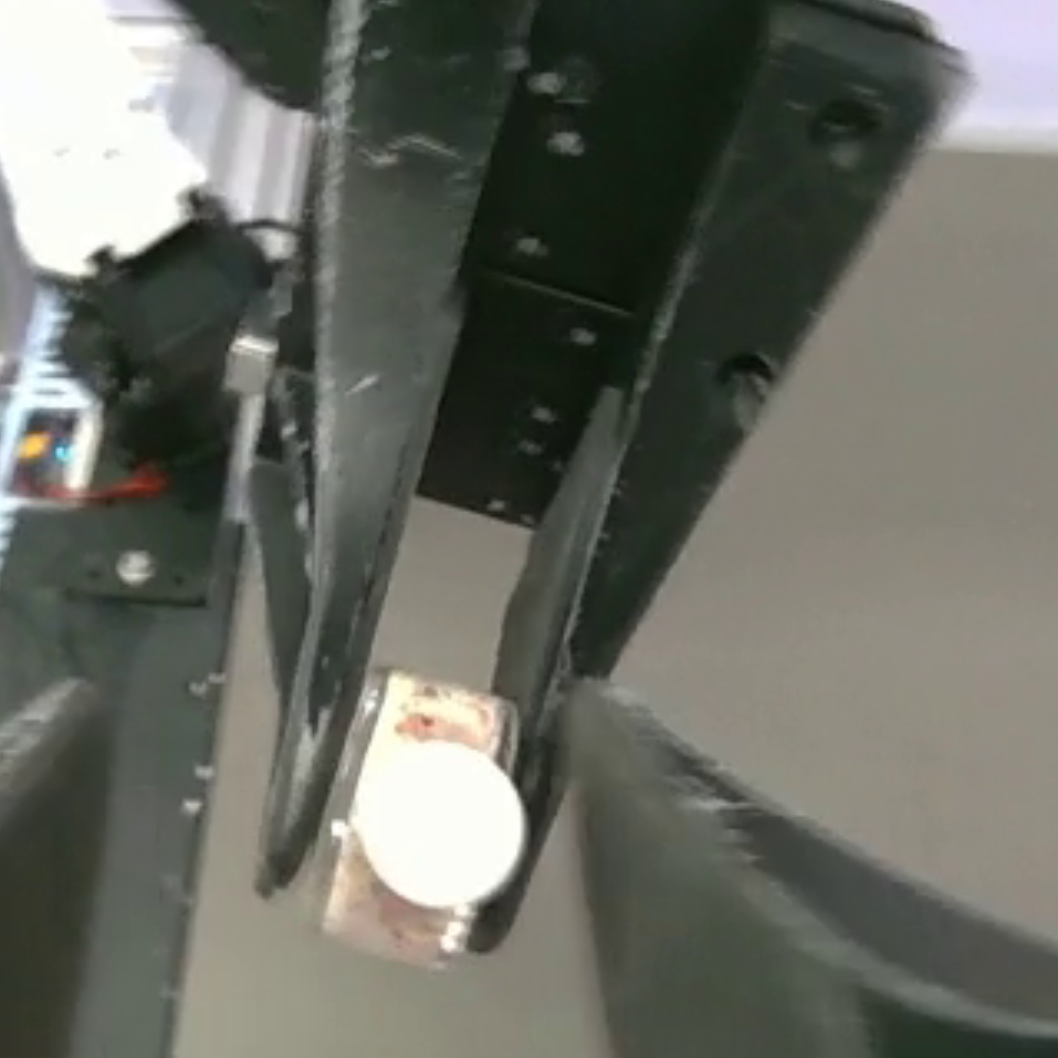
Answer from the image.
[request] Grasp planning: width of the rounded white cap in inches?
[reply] 0.8 inches
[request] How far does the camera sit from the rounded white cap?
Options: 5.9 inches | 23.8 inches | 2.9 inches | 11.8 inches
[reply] 5.9 inches
